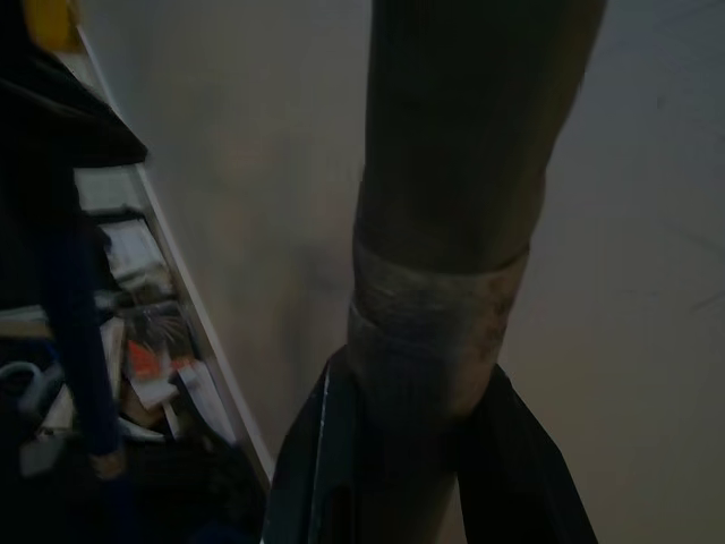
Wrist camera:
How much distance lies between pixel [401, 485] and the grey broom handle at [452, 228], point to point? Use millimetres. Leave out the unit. 46
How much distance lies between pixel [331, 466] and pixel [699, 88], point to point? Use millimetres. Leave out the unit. 188
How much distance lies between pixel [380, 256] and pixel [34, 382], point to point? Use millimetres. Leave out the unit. 852
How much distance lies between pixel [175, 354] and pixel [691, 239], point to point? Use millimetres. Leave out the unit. 778
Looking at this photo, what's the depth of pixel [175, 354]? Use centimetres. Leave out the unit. 78.9
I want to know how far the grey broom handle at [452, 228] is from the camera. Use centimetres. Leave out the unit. 5.9
